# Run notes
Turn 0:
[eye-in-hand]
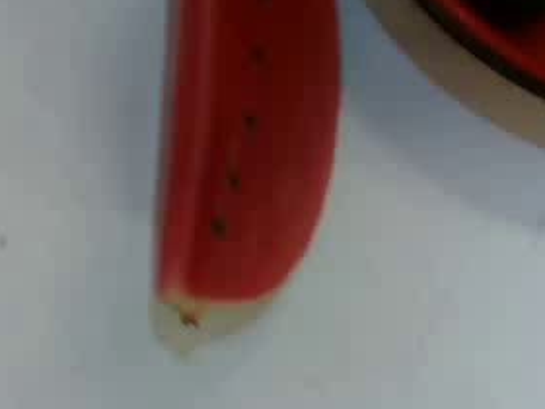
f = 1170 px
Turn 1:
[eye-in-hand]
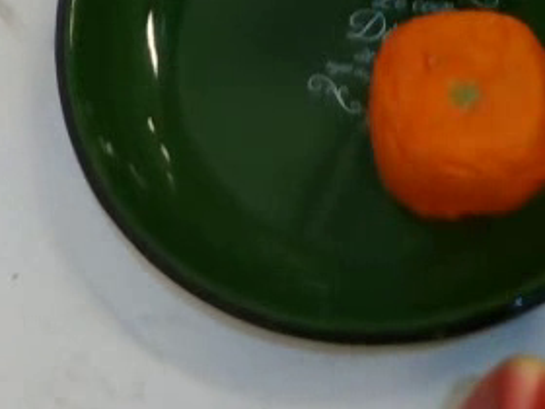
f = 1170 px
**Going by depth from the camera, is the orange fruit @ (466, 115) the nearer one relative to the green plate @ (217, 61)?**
yes

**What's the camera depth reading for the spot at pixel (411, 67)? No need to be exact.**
~360 mm

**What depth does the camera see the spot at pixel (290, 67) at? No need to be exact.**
~420 mm

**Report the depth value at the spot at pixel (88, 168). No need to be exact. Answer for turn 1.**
~398 mm

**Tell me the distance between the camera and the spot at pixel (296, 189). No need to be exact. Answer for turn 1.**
~407 mm

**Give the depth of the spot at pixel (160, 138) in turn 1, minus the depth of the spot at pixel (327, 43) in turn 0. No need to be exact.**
71 mm

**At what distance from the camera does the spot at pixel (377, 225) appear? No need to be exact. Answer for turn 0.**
~368 mm

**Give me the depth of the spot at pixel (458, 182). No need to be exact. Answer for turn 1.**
~355 mm

